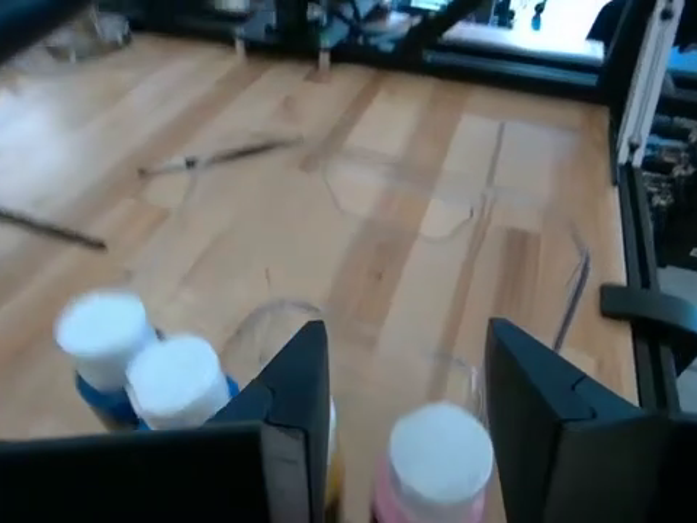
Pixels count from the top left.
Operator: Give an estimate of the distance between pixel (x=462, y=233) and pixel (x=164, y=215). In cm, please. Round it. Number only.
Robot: 22
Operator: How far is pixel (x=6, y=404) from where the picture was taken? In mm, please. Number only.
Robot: 243
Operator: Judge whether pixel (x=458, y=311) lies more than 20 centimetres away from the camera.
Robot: Yep
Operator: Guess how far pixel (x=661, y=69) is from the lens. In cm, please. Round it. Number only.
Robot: 42
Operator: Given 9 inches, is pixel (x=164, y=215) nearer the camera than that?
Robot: Nope
